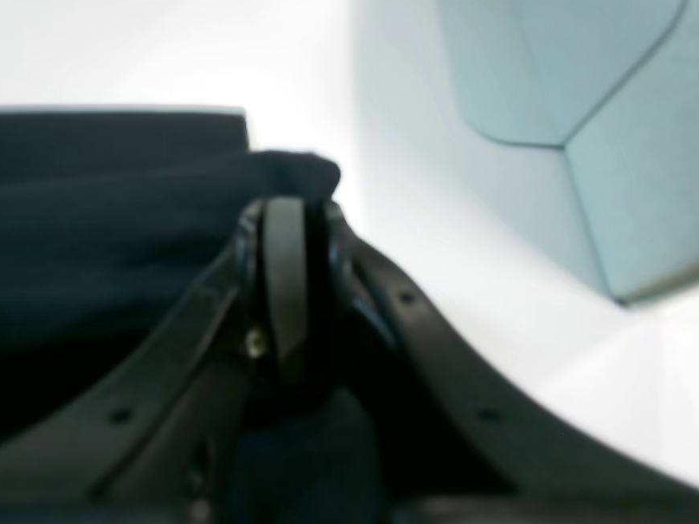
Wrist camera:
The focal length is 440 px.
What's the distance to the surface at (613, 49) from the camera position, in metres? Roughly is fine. 0.24
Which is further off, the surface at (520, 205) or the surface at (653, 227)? surface at (520, 205)
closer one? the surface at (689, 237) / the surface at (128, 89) surface at (689, 237)
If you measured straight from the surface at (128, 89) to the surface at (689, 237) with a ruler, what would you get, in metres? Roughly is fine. 0.29
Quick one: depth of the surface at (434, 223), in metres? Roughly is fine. 0.24
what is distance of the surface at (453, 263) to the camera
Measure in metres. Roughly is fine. 0.23
